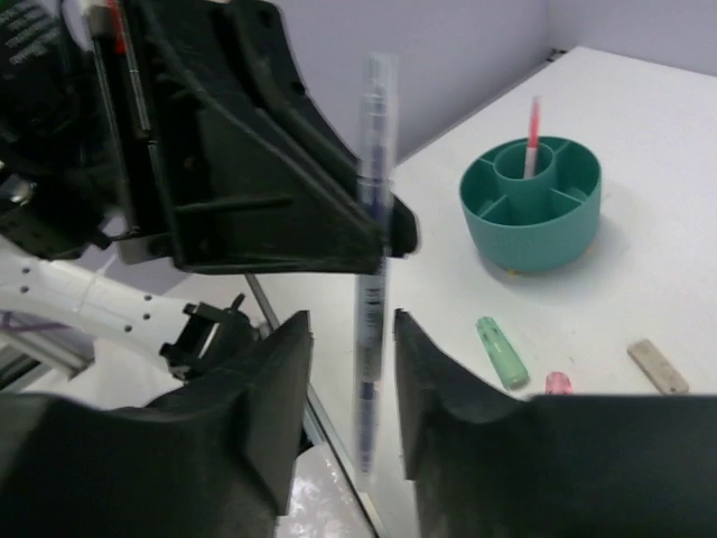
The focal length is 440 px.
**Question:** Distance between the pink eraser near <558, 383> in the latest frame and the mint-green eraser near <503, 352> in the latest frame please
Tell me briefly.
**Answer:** 0.060 metres

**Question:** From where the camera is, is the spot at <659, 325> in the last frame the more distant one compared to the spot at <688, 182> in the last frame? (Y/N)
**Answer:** N

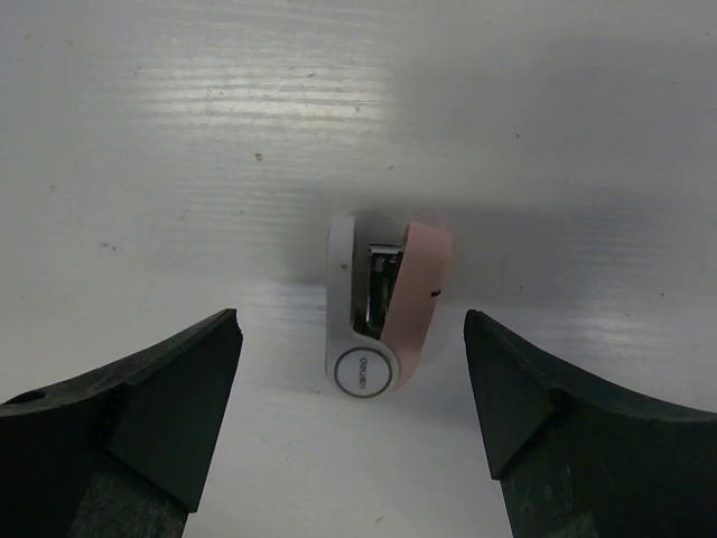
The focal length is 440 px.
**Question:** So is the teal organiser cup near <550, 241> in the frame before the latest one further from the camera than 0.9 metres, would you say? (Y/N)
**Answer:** N

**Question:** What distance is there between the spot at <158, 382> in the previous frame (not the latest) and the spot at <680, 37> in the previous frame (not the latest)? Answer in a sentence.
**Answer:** They're about 0.888 metres apart.

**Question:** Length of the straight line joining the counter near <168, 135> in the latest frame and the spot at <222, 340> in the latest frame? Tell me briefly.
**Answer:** Estimated: 0.084 metres.

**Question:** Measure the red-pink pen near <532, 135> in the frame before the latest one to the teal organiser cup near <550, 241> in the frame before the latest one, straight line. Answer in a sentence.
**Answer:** It's about 0.116 metres.

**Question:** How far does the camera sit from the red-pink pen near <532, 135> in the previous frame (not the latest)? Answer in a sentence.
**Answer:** I'd say 0.466 metres.

